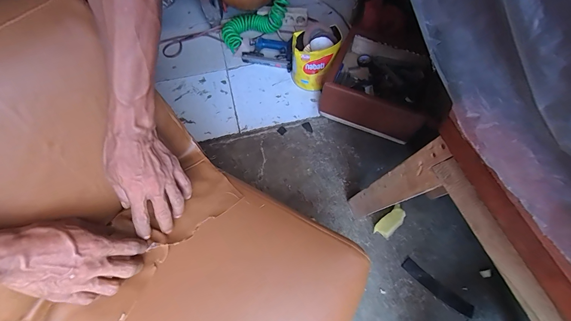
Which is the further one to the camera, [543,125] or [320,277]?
[320,277]

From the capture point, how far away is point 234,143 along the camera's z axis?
87.3 centimetres

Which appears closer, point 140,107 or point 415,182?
point 140,107

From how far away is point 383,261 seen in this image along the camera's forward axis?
0.678m

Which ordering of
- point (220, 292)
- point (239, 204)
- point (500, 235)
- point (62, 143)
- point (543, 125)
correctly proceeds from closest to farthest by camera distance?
point (543, 125) < point (500, 235) < point (62, 143) < point (220, 292) < point (239, 204)

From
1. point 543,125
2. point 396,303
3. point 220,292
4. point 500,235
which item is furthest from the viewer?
point 396,303

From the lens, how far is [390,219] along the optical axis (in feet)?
2.323

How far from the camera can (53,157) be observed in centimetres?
34.2

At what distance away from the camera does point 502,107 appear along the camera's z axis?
274 mm

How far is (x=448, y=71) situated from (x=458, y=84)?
0.024 meters

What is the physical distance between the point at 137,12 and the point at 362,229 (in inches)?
25.20

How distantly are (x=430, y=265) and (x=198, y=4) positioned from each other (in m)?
1.128

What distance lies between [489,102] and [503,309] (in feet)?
1.857

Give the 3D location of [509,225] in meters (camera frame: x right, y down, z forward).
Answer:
(0.208, 0.061, 0.263)

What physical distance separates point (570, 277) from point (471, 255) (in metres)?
0.516

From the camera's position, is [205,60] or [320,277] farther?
[205,60]

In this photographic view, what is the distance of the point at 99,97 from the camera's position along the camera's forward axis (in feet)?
1.205

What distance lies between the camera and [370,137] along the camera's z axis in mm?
873

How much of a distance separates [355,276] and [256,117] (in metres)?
0.612

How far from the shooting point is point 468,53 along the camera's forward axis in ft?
1.009

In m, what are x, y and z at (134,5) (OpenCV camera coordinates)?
(-0.159, -0.163, 0.299)

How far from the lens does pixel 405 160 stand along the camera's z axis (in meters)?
0.432

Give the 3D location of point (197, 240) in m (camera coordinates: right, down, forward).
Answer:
(-0.135, 0.123, 0.434)
